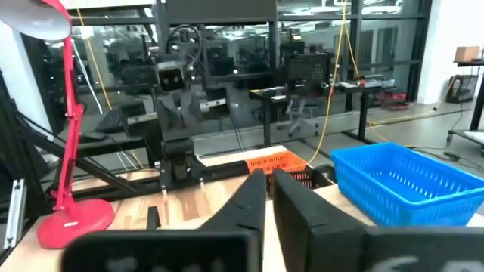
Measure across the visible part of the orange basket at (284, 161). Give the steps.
True size ≈ 17.3 cm
Opposite edges: (248, 165), (302, 160)
Size in the image = √((302 - 248)² + (165 - 160)²) = 54 px
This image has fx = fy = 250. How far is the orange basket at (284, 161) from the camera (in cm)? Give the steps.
Depth = focal length × true size / size in the image = 250 × 17.3 / 54 = 80.1 cm
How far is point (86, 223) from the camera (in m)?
0.55
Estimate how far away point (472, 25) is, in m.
4.26
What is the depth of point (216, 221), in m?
0.06
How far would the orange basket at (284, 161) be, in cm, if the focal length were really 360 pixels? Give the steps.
Depth = focal length × true size / size in the image = 360 × 17.3 / 54 = 115.3 cm
